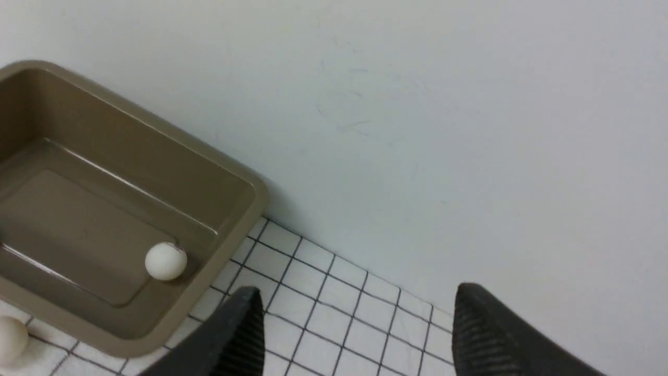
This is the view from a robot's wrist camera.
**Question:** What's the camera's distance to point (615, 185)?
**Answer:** 41 cm

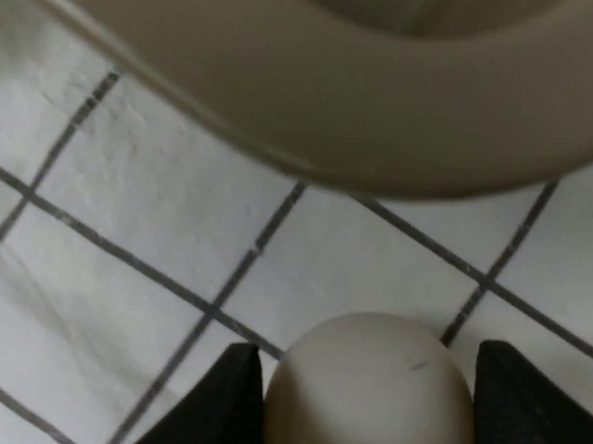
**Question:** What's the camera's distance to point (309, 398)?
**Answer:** 10 cm

